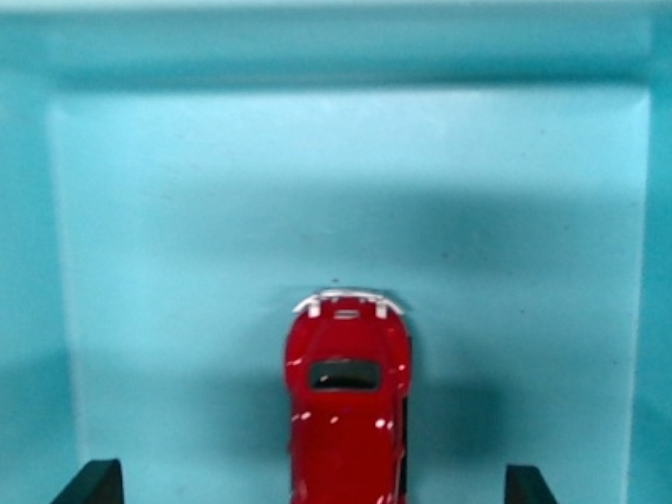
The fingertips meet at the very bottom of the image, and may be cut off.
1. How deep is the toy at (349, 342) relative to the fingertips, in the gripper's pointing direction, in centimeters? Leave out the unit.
5.7
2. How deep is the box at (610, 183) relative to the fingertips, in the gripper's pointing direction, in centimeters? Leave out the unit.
8.2
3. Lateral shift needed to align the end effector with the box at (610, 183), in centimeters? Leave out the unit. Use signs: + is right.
10.3
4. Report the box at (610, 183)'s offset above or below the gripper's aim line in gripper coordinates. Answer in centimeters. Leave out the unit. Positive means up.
7.3
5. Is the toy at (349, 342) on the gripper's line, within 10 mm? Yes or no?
No
